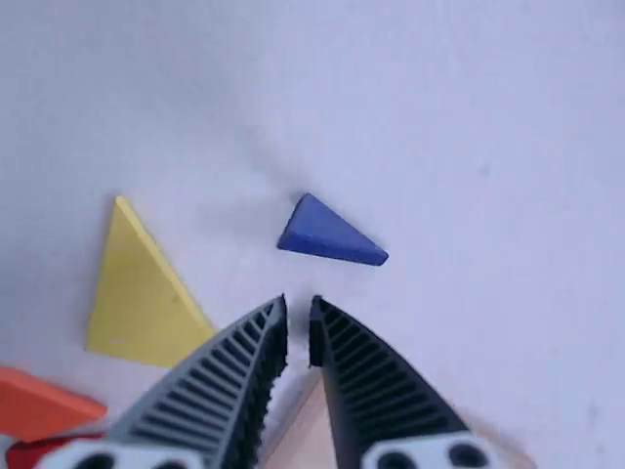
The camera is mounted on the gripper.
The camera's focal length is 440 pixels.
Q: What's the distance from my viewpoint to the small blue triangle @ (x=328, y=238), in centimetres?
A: 19.1 centimetres
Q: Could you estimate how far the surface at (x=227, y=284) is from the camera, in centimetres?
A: 20.1 centimetres
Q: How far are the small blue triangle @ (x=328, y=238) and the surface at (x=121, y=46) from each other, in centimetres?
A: 11.8 centimetres
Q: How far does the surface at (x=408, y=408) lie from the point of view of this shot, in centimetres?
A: 8.7 centimetres
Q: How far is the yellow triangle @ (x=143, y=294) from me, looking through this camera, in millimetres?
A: 192 millimetres
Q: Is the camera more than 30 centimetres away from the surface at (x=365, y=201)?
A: no
